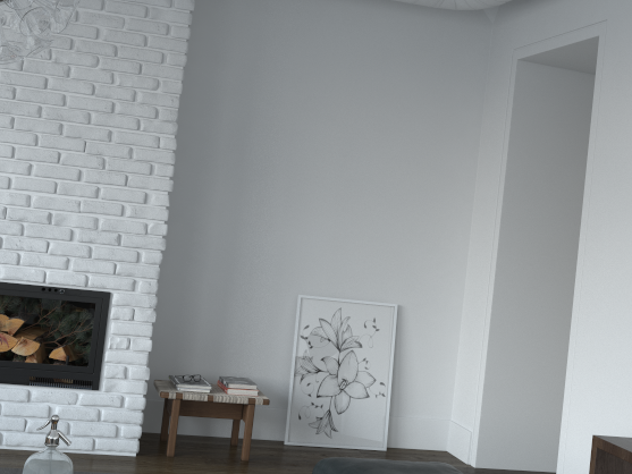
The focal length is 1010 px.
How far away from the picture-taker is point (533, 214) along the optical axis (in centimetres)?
610

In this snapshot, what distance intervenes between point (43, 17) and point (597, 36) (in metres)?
3.25

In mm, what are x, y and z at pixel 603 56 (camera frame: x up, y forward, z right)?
(916, 5061, 1452)

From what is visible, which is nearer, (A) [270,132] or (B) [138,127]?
(B) [138,127]

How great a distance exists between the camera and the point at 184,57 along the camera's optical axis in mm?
5325

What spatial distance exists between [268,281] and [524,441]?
181 cm

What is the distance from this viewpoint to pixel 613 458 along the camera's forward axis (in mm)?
4032

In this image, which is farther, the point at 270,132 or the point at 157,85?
the point at 270,132

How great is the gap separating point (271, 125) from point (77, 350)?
179 centimetres

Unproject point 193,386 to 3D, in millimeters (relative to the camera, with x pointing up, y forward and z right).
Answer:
(-807, 5527, -667)

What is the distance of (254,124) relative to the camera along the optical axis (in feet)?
19.8

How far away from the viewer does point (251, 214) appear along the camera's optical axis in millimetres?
6064

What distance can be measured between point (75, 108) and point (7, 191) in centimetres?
55

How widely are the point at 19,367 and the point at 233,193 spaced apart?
63.6 inches

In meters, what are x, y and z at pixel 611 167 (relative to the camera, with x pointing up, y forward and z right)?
(0.34, 4.89, 1.43)

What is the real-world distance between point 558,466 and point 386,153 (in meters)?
2.16

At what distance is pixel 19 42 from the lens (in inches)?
201

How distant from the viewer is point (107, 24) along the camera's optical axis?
5226 millimetres

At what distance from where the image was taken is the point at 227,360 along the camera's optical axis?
239 inches

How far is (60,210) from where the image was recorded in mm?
5207
